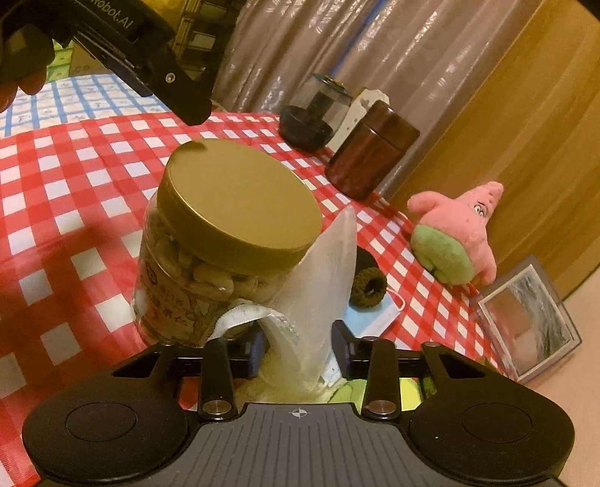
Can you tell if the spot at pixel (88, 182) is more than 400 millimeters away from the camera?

no

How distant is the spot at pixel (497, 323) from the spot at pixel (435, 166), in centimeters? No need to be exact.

36 centimeters

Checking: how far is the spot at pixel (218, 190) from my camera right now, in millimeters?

127 millimeters

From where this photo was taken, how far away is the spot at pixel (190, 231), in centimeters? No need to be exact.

12 centimeters

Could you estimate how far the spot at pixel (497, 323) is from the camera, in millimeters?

435 millimeters

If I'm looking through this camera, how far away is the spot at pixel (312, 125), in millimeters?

553 millimeters

